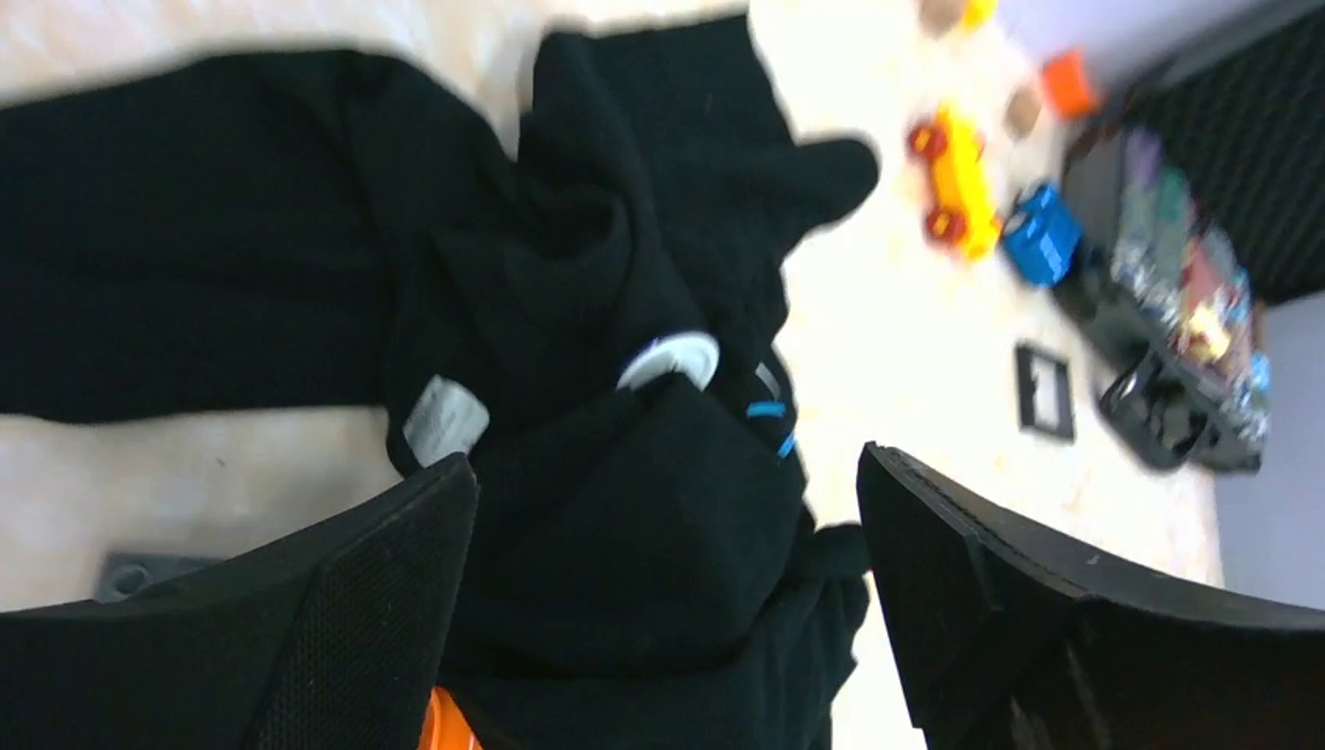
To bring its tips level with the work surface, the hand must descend 14.2cm.
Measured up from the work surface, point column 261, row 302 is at 0.0cm.
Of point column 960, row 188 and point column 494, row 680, point column 960, row 188 is lower.
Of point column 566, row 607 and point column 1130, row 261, point column 1130, row 261 is lower.
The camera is 26.4cm above the work surface.
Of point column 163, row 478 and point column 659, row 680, point column 659, row 680 is higher.
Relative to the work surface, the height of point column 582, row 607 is 8.9cm.
